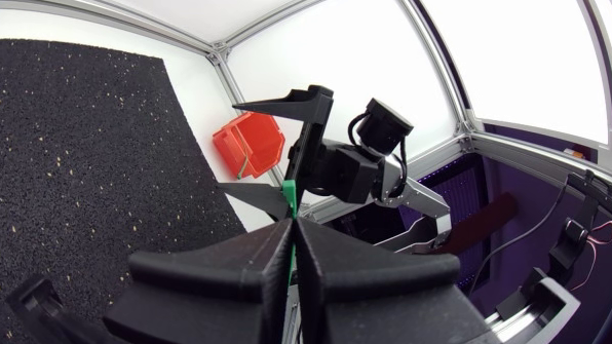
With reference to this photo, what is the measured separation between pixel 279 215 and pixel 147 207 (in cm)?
19.1

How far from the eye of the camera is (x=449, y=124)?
774mm

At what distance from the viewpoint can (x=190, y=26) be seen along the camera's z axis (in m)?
0.531

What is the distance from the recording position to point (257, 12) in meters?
0.658

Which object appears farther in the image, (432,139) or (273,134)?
(432,139)

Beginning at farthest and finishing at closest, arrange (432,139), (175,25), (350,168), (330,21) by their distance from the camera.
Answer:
(432,139) > (330,21) > (175,25) > (350,168)

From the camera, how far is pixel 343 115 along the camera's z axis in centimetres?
80.2

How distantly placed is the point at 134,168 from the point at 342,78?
0.704m

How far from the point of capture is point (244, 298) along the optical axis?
38 millimetres

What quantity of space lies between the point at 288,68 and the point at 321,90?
611mm

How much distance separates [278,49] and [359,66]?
0.976 feet

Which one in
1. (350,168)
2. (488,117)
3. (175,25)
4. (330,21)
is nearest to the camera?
(350,168)

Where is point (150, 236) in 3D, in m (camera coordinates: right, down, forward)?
(-0.206, 0.090, 0.254)

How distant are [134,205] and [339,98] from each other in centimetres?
71.1

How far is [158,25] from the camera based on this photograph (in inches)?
15.68

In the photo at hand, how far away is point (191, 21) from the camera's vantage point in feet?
1.670

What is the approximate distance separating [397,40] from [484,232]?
2488mm

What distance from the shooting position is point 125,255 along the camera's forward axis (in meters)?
0.203

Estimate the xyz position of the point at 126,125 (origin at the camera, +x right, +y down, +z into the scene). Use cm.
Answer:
(-27.4, -6.8, 27.5)

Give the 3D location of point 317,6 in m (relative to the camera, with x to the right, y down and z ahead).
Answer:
(0.052, -0.601, 0.696)

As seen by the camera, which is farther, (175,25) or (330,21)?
(330,21)

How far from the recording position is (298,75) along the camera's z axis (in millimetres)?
775
